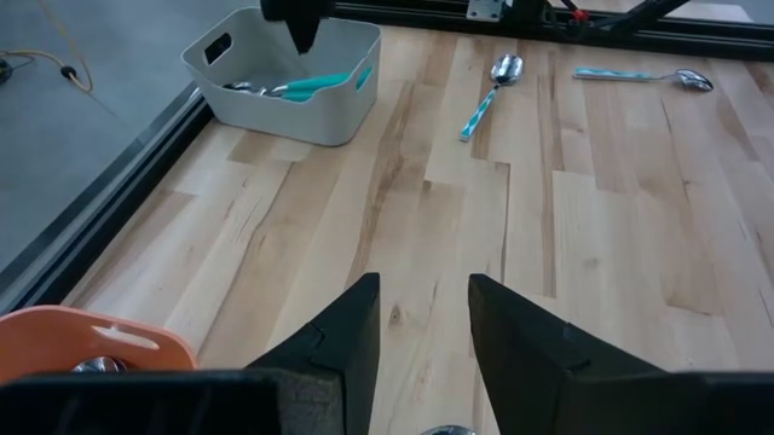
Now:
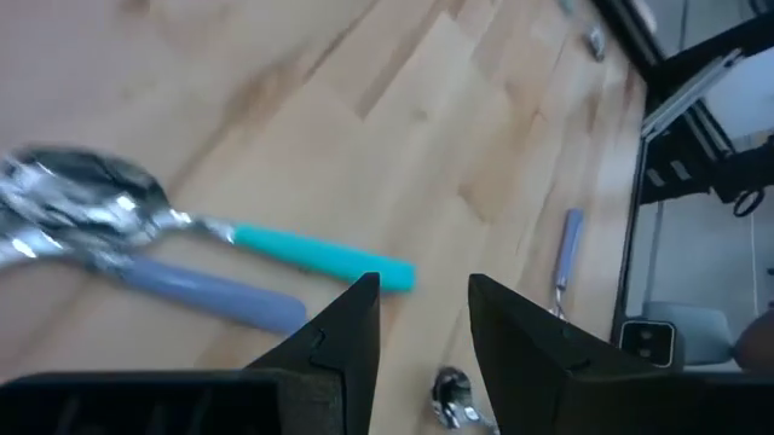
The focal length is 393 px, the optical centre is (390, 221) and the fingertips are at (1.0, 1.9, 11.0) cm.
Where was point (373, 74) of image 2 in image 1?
[538, 258]
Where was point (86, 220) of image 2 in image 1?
out of view
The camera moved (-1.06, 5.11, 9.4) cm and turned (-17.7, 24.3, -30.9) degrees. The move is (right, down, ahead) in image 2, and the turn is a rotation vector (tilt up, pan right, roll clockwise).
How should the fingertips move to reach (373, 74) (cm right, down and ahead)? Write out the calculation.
In image 1: (538, 258)
Lens distortion: small
Corrected for the turn = (538, 258) rotated by (17.7, -24.3, 30.9) degrees = (366, 165)
Parallax in y = 165 - 74 = 91 px
Pixels from centre = 165 - 221 = -56 px
Depth = (focal length × move down - pixels from centre × move ahead) / parallax = (393 × 5.11 - (-56) × 9.4) / 91 = (2008.23 - (-526.4)) / 91 = 2534.63 / 91 = 27.9 cm
Right of the camera = (x - centre x) × depth / focal length = (373 - 390) × 27.9 / 393 = -1.2 cm
Down from the camera = (y - centre y) × depth / focal length = (74 - 221) × 27.9 / 393 = -10.4 cm
Offset = (right, down, depth) - fingertips = (-1.2, -10.4, 27.9) - (1.0, 1.9, 11.0) = (-2.2, -12.3, 16.9) cm
Would the fingertips close on that exact spot? no
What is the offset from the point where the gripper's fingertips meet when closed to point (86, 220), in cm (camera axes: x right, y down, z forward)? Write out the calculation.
In image 1: out of view, so can't triangulate
Estimated depth ≈ 15.4 cm
Right of the camera ≈ -12.1 cm
Down from the camera ≈ 0.0 cm
Offset = (right, down, depth) - fingertips = (-12.1, 0.0, 15.4) - (1.0, 1.9, 11.0) = (-13.1, -1.9, 4.4) cm
Would the fingertips close on that exact spot? no
